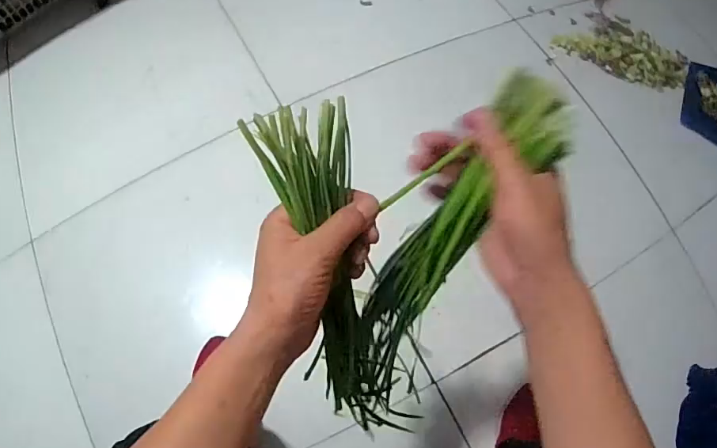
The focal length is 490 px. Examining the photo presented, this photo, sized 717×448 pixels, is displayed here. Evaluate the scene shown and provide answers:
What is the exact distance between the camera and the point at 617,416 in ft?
0.868

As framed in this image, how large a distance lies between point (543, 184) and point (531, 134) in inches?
1.32

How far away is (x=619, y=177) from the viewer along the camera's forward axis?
2.930 ft

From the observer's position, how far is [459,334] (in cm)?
78.3

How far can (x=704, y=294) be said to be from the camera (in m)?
0.802

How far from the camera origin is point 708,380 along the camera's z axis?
2.409ft

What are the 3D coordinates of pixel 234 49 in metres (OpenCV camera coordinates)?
(-0.267, -0.388, 1.001)

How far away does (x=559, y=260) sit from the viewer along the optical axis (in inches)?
11.36

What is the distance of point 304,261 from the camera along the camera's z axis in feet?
0.999

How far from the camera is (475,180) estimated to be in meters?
0.327

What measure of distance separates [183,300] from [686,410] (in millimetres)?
979

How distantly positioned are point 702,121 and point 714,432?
2.319 ft

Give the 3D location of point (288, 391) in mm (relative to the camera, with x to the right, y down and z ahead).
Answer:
(-112, 271, 755)

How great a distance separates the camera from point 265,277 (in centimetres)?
30.7

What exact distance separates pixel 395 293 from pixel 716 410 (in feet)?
2.663

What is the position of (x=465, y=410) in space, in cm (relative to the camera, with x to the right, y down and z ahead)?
(17.9, 30.0, 74.1)
